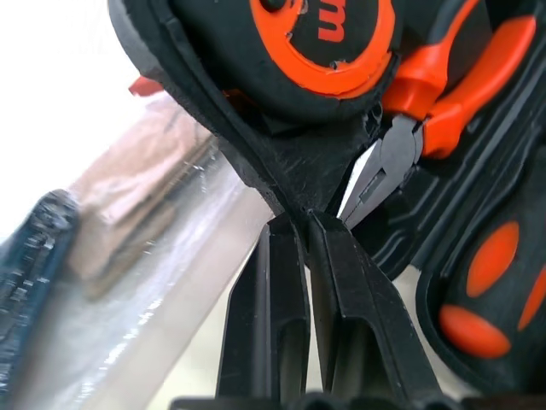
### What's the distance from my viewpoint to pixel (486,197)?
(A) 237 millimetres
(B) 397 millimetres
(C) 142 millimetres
C

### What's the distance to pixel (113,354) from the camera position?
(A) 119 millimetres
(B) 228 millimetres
B

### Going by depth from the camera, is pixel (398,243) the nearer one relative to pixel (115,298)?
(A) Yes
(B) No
A

